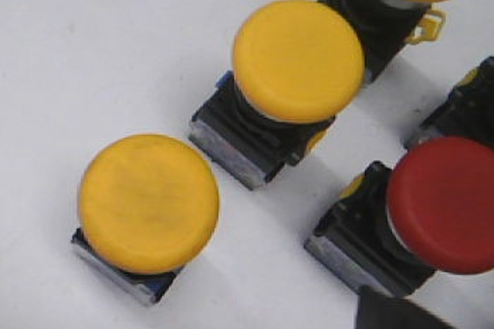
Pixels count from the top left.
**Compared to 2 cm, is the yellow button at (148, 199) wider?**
Yes.

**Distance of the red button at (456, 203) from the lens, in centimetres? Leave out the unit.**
18.9

